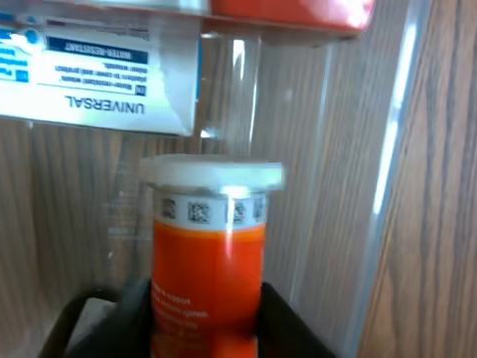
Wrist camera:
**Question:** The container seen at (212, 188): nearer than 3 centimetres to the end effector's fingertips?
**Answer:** No

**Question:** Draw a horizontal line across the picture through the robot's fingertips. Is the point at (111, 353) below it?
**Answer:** Yes

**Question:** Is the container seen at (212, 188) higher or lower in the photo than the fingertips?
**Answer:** Higher

